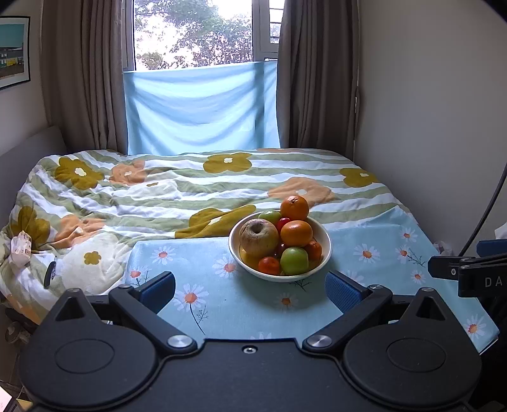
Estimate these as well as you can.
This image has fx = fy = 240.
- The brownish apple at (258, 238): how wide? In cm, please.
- 7.4cm
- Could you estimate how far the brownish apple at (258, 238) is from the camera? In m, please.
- 0.417m
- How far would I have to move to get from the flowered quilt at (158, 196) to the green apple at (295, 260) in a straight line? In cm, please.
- 82.5cm
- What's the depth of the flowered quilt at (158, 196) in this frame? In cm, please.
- 102.7cm
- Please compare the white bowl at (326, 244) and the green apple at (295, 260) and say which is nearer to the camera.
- The green apple
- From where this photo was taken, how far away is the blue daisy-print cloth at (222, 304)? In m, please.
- 0.373m
